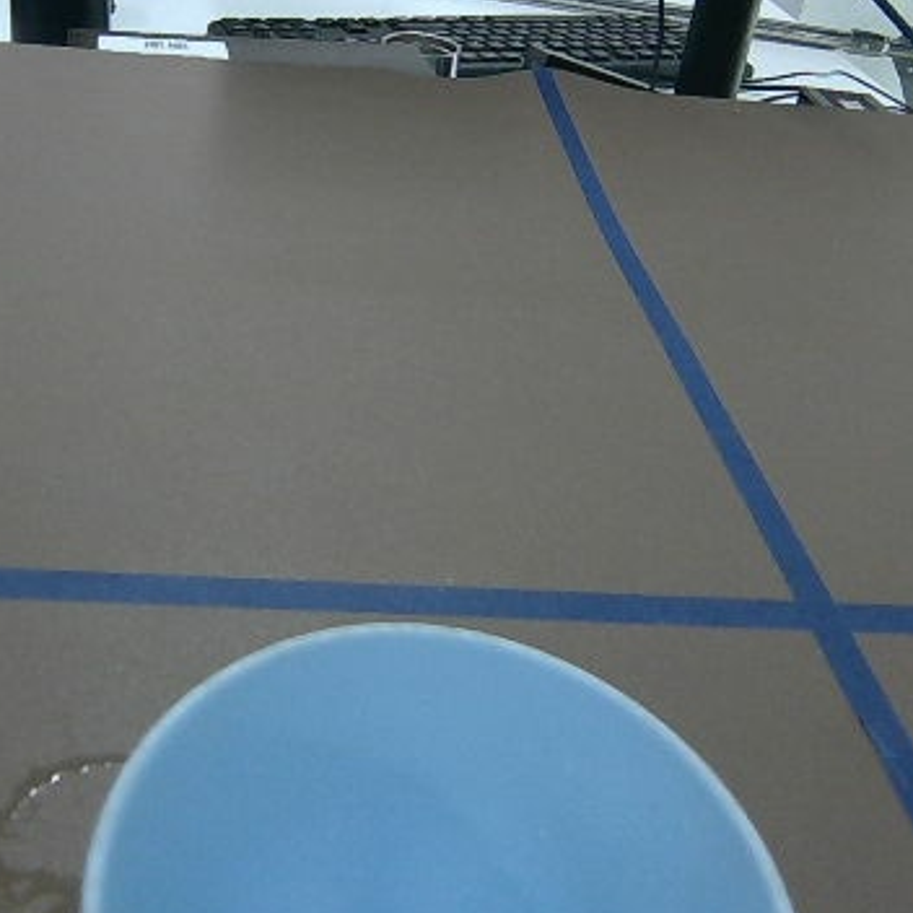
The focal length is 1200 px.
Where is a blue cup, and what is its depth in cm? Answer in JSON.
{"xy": [387, 802], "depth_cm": 16.8}
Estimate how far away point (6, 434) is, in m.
0.330
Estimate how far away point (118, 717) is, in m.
0.250
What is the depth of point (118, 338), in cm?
37.7
